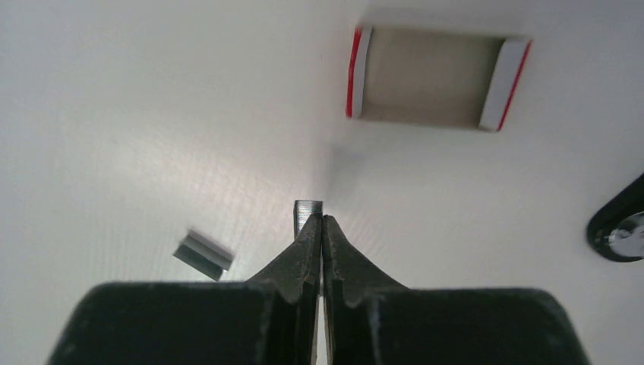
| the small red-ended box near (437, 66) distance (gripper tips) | 8.4 centimeters |
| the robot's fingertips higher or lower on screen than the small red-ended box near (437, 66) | lower |
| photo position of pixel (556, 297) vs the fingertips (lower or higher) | lower |
